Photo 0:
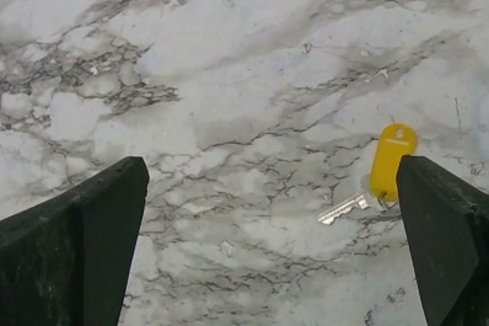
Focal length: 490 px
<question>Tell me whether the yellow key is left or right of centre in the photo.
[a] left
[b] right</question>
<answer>[b]</answer>
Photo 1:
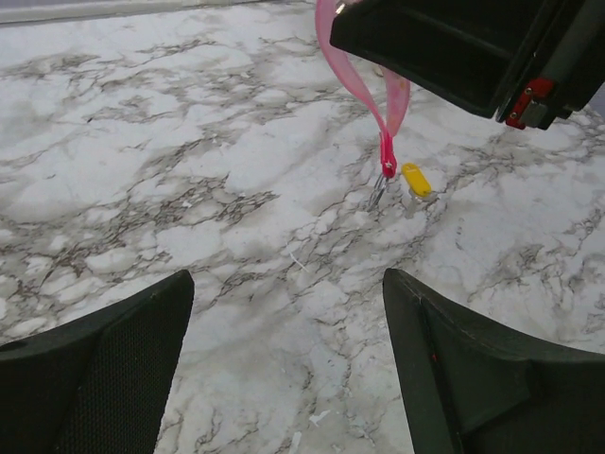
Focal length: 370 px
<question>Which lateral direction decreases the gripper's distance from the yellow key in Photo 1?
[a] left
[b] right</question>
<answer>[b]</answer>
